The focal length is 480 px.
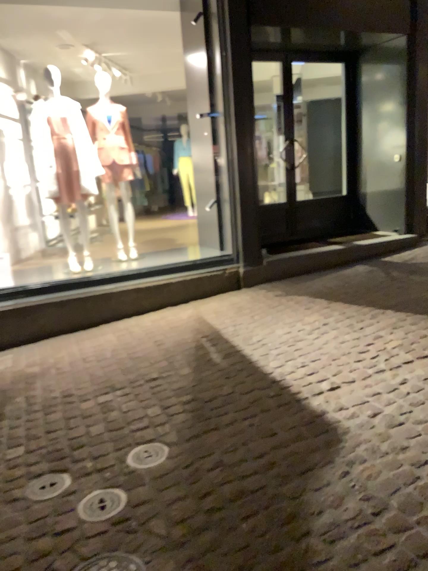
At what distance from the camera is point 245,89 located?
465cm

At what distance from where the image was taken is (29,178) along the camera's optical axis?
4.27m

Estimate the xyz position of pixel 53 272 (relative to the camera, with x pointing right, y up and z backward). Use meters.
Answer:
(-1.47, 0.07, -4.41)

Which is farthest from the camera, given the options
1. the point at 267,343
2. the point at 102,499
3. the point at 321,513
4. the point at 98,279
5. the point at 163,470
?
the point at 98,279

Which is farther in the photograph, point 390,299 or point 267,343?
point 390,299

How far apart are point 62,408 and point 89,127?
2845mm

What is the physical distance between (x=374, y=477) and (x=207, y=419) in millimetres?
939

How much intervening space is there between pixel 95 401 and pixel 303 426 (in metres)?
1.28

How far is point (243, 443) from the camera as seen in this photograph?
7.60ft

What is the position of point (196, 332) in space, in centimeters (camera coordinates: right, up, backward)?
(-14, -43, -386)

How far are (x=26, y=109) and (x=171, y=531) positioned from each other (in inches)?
151

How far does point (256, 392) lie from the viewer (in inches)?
110

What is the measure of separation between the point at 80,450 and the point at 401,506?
5.01 ft

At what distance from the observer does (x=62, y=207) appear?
14.7 ft

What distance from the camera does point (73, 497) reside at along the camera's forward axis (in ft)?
6.86

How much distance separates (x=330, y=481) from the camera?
196 centimetres

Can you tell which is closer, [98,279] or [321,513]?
[321,513]

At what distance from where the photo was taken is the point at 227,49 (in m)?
4.52

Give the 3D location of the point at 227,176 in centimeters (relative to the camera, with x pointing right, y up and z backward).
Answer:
(14, 102, -475)

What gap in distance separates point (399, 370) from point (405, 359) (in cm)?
16

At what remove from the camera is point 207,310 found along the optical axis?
436 centimetres

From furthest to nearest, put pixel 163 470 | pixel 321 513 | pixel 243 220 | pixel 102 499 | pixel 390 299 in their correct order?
pixel 243 220, pixel 390 299, pixel 163 470, pixel 102 499, pixel 321 513
